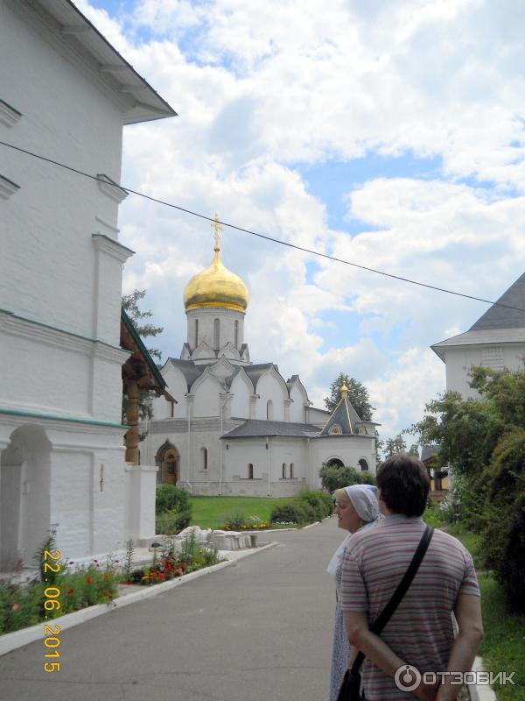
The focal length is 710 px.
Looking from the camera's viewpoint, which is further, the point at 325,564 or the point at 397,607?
the point at 325,564

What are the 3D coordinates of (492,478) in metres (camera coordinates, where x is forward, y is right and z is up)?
(8.65, 2.80, -1.56)

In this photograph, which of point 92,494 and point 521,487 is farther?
point 92,494

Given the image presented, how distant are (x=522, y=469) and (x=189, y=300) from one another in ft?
146

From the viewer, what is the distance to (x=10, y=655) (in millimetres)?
7137

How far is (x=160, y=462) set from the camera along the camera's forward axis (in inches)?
1980

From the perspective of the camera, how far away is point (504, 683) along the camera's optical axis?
18.9ft

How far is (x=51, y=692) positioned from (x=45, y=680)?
0.36 metres

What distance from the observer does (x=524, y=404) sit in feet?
40.7

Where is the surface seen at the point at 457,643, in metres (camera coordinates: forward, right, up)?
(2.94, 0.81, -1.21)

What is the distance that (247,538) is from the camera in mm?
18484

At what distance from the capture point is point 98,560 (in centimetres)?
1218

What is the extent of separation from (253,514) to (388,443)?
138 feet

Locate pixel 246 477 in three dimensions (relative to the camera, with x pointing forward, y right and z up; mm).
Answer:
(46781, -1068, -8339)

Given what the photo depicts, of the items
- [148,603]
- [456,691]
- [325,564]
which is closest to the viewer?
[456,691]

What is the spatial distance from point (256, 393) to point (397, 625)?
4797 centimetres

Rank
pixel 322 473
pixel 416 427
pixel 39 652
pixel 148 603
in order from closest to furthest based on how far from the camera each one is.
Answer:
pixel 39 652, pixel 148 603, pixel 416 427, pixel 322 473

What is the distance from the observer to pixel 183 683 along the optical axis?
6.23m

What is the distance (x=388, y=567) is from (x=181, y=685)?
4.02m

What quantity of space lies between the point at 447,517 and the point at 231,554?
8.72 m

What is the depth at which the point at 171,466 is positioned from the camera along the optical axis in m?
50.0

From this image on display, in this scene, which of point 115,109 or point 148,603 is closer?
point 148,603

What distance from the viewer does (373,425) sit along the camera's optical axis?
168 ft
